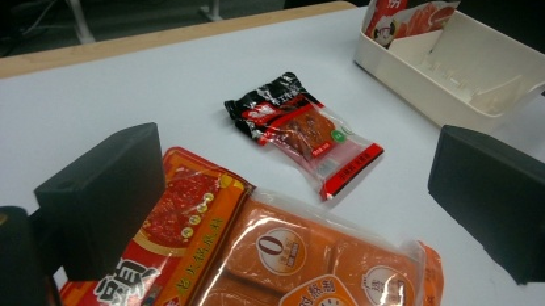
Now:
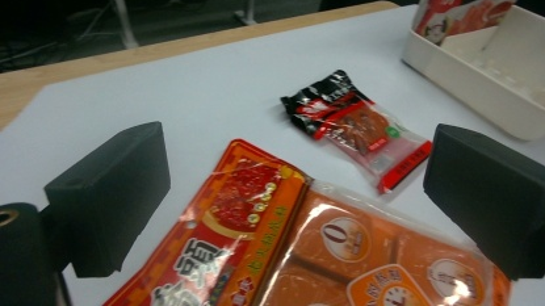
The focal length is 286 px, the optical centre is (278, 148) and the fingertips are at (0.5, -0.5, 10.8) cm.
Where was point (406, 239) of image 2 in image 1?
[344, 247]
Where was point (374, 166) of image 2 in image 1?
[319, 171]
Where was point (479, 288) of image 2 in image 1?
[410, 293]
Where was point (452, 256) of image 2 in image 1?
[387, 262]
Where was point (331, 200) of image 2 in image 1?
[270, 209]
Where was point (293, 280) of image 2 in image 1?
[223, 298]
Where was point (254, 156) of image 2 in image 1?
[192, 165]
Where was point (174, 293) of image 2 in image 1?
out of view
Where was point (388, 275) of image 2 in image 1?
[322, 286]
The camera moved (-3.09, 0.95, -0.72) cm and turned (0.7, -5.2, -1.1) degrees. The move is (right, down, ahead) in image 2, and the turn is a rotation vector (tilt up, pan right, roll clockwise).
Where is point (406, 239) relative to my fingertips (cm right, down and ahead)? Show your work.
In image 1: (344, 247)
Lens distortion: small
Without the rotation = (344, 247) rotated by (-0.7, 5.2, 1.1) degrees = (370, 255)
Shift in x = 370 − 406 = -36 px
Pixels from centre = 370 − 278 = 92 px
Depth = (focal length × move right − pixels from centre × move ahead) ÷ shift = (286 × (-3.09) − 92 × (-0.72)) ÷ (-36) = (-883.74 − (-66.24)) ÷ (-36) = -817.5 ÷ (-36) = 22.7 cm
Right of the camera ≈ 10.3 cm
Down from the camera ≈ 7.3 cm
From the fingertips = (right, down, depth) − fingertips = (10.3, 7.3, 22.7) − (0.5, -0.5, 10.8) = (9.8, 7.8, 11.9) cm
Between the fingers? no
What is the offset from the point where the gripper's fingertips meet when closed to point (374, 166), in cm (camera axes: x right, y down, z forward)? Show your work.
In image 1: (319, 171)
Lens distortion: small
Without the rotation = (319, 171) rotated by (-0.7, 5.2, 1.1) degrees = (345, 176)
Shift in x = 345 − 374 = -29 px
Pixels from centre = 345 − 278 = 67 px
Depth = (focal length × move right − pixels from centre × move ahead) ÷ shift = (286 × (-3.09) − 67 × (-0.72)) ÷ (-29) = (-883.74 − (-48.24)) ÷ (-29) = -835.5 ÷ (-29) = 28.8 cm
Right of the camera = (x − centre x) × depth ÷ focal length = (374 − 278) × 28.8 ÷ 286 = 9.7 cm
Down from the camera = (y − centre y) × depth ÷ focal length = (166 − 148) × 28.8 ÷ 286 = 1.8 cm
From the fingertips = (right, down, depth) − fingertips = (9.7, 1.8, 28.8) − (0.5, -0.5, 10.8) = (9.2, 2.3, 18.0) cm
Between the fingers? no
